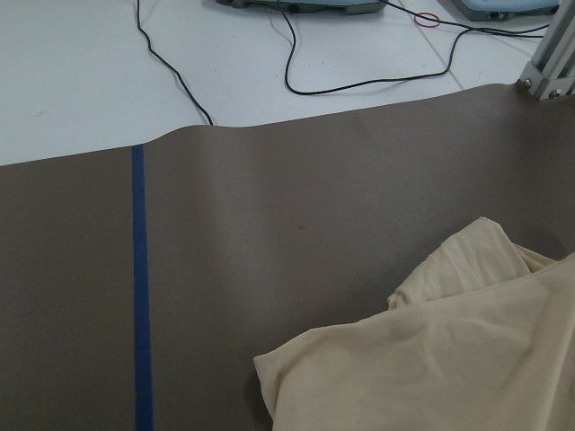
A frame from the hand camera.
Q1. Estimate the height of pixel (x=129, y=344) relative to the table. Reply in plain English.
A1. Its height is 0.0 centimeters.

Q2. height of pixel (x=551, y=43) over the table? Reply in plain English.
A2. Its height is 5.3 centimeters.

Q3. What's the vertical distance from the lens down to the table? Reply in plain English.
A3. The camera is at 26.5 centimeters.

